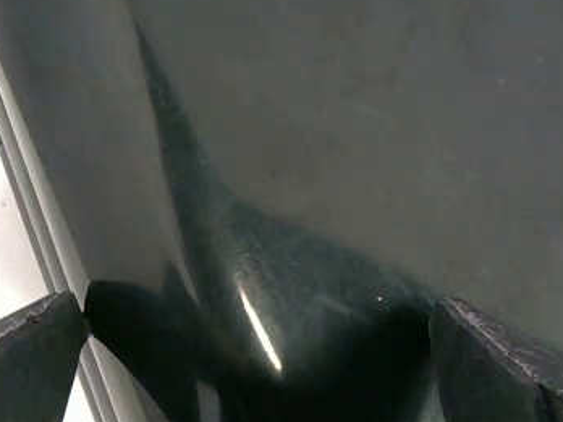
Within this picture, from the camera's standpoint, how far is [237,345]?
5.12 inches

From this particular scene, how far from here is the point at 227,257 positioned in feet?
0.435

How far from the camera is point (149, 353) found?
13.5cm

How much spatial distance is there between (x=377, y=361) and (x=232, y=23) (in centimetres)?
8.2

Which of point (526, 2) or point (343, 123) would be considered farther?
point (526, 2)

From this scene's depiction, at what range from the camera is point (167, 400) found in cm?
13.4

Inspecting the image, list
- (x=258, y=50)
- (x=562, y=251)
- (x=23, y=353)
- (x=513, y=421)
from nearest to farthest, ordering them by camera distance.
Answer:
(x=513, y=421)
(x=23, y=353)
(x=258, y=50)
(x=562, y=251)

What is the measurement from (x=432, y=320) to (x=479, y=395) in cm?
3.3

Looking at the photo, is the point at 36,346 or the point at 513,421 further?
the point at 36,346

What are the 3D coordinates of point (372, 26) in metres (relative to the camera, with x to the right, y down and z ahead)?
(0.023, -0.045, 0.159)

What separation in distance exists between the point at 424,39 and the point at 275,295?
0.257ft

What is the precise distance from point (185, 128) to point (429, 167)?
0.060 metres

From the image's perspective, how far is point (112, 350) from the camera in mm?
141

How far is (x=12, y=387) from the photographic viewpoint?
11.3 centimetres

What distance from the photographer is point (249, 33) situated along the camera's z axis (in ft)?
0.479

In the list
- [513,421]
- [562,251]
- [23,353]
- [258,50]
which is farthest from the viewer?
[562,251]

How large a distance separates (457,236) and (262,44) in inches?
2.55

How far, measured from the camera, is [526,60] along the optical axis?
17.7cm

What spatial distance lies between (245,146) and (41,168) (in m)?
0.048

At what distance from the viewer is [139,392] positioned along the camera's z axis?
13.8cm

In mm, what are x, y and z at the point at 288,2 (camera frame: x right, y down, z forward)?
(2, -49, 152)

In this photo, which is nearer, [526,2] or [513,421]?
[513,421]

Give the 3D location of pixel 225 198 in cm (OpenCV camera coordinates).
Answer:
(-1.2, -0.3, 13.5)
